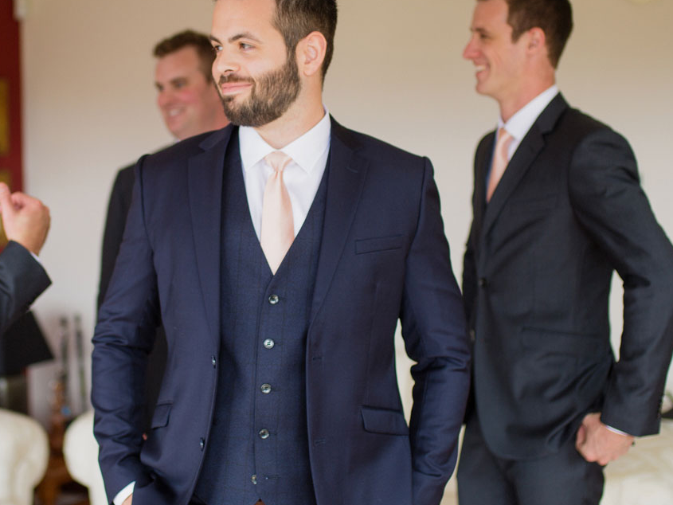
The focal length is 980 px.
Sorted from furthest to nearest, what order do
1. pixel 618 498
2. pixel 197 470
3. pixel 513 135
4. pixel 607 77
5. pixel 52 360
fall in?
pixel 52 360 > pixel 607 77 > pixel 618 498 > pixel 513 135 > pixel 197 470

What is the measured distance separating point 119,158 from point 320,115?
12.0 feet

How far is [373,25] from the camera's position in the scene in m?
4.56

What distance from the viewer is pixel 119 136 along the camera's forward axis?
526 centimetres

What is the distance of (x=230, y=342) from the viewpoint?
5.51ft

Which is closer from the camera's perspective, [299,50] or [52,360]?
[299,50]

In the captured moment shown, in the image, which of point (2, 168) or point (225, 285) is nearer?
point (225, 285)

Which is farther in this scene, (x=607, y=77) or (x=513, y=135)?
(x=607, y=77)

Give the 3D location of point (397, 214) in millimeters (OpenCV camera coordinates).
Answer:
(108, -67, 1748)

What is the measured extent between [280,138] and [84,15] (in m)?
3.93

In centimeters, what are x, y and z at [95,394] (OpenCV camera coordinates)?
(-43, 25, 172)

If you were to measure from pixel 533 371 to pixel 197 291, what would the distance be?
979 mm

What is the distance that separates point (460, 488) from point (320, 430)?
0.95 metres

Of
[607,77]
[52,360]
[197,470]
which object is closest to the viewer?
[197,470]

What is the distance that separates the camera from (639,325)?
7.35 feet

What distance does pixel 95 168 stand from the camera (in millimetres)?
5332

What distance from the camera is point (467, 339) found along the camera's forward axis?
182cm

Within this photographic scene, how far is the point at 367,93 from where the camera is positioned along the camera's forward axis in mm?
4585

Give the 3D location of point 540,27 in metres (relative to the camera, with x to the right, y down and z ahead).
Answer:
(0.52, -0.57, 2.52)

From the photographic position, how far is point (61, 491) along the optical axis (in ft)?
15.9

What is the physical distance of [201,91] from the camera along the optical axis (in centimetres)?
300

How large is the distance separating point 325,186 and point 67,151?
397 cm

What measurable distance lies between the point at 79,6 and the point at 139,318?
13.1ft
